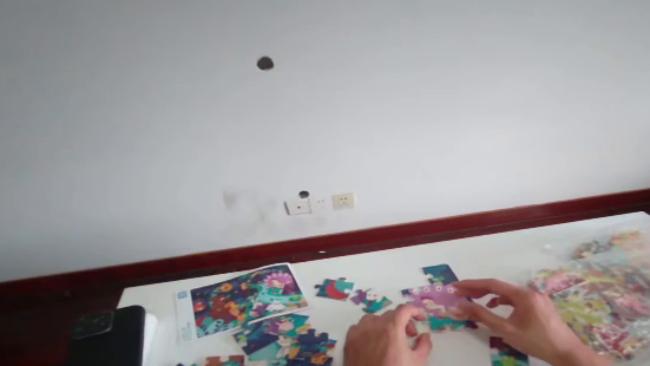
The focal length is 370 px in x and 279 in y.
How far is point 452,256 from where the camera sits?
0.55 meters

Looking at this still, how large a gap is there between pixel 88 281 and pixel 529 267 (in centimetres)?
178.1

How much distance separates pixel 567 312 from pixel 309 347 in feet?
1.08

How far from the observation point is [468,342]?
38.5 cm

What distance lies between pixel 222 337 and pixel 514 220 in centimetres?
178.6

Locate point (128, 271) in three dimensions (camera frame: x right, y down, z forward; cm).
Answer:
(-85.0, 51.7, 160.6)

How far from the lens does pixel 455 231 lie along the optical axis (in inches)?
72.98

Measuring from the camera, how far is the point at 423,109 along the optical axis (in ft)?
4.87

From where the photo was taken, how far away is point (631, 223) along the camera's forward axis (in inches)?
20.65

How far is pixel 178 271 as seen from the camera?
168.3cm

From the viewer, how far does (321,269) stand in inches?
21.97

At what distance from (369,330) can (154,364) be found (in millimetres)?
284

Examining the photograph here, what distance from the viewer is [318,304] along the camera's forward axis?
19.08 inches

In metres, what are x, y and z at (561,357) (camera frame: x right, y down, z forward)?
(0.237, 0.225, 0.298)

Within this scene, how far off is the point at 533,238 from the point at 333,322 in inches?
14.62

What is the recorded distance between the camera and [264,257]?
63.56 inches

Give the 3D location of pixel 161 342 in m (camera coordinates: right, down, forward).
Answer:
(-0.220, 0.280, 0.459)
